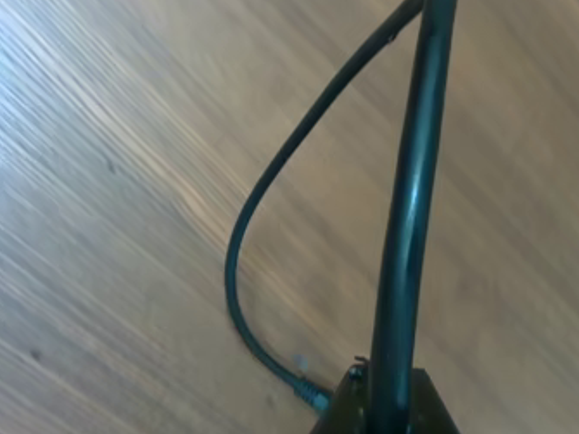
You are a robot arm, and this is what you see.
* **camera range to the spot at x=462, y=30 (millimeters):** 401
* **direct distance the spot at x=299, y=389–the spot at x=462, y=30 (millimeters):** 278
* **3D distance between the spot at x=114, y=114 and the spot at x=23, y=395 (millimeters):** 138
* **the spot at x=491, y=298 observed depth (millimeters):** 370
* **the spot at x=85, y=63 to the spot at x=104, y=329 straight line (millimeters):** 134
